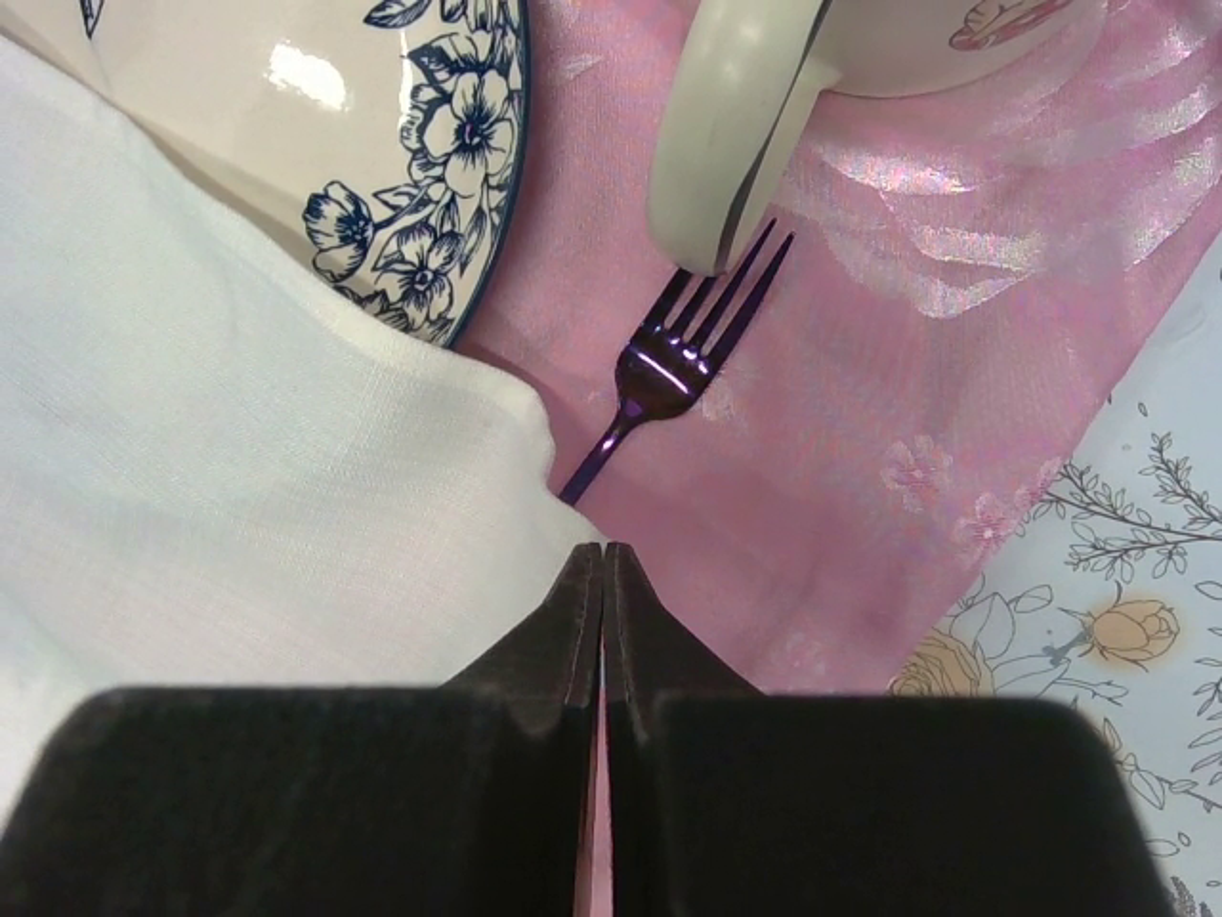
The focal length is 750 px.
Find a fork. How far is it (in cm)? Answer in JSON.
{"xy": [669, 363], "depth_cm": 19.5}
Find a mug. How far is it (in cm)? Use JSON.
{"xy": [757, 62], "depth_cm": 9.9}
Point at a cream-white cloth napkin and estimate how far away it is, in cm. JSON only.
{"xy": [260, 488], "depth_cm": 21.3}
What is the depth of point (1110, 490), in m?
0.183
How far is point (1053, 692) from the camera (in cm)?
19.3
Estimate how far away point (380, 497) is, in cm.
21.0
